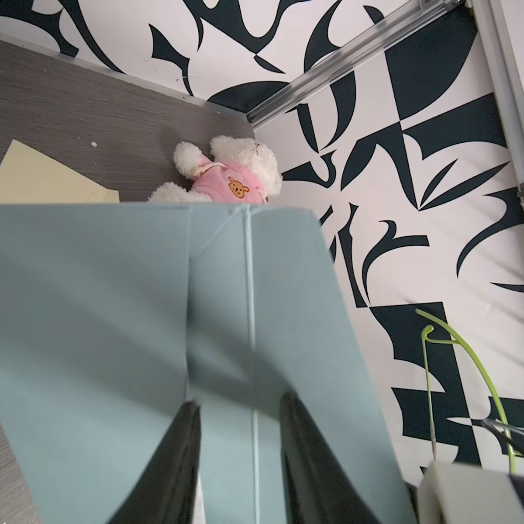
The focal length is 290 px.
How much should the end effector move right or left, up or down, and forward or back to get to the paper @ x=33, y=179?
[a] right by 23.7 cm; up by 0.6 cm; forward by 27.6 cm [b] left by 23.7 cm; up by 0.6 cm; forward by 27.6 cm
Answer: b
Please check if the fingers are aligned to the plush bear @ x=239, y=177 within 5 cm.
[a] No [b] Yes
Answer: b
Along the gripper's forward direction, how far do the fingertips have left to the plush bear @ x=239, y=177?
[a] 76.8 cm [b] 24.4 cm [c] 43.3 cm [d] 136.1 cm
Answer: c
